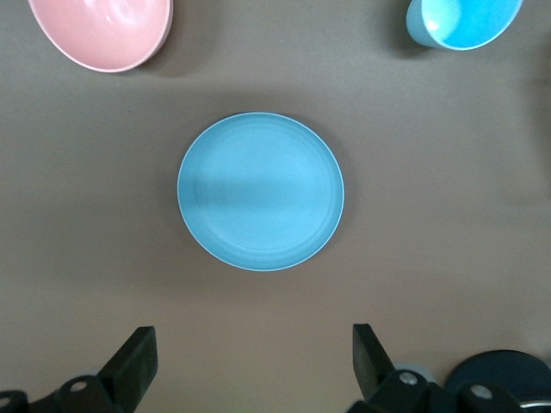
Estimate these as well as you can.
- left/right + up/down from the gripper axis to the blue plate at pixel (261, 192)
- left 0.3 in, then up 1.9 in
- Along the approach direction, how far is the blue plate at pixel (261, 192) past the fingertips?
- 10.4 in
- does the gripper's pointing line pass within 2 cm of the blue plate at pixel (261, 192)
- no
